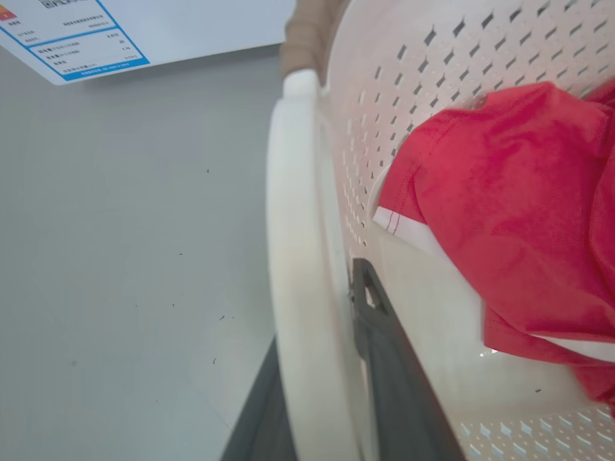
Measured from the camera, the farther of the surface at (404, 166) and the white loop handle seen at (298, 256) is the surface at (404, 166).
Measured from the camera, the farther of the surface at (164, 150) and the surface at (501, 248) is the surface at (164, 150).
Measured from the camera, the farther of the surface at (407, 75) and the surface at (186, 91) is the surface at (186, 91).
